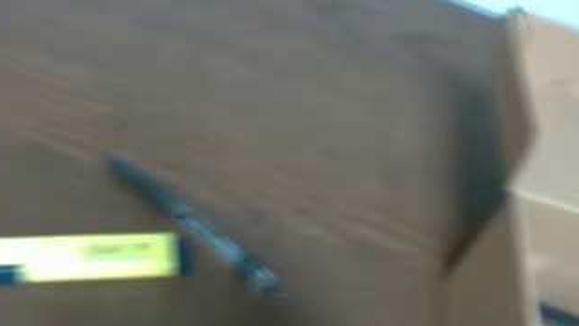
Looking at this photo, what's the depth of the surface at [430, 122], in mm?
That's 485 mm.
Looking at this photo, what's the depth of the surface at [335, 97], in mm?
That's 478 mm.
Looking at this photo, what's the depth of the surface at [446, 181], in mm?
That's 443 mm.
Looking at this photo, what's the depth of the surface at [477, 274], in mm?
That's 319 mm.
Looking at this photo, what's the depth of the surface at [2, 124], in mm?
That's 391 mm.
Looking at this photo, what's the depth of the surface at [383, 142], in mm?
That's 455 mm.
